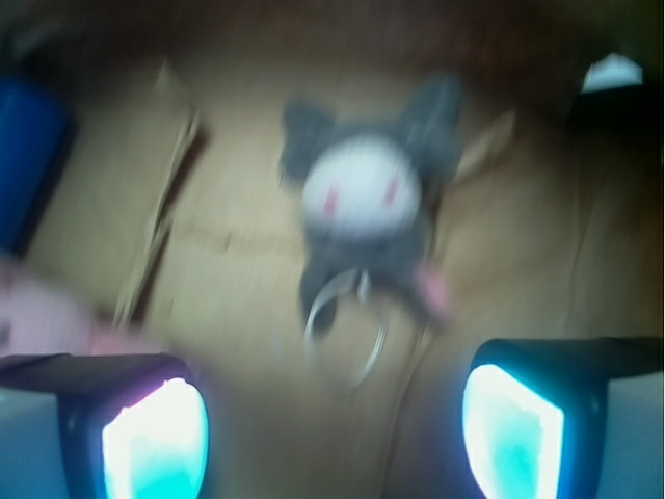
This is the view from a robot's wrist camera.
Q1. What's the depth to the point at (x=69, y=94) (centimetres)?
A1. Roughly 12 cm from the viewpoint.

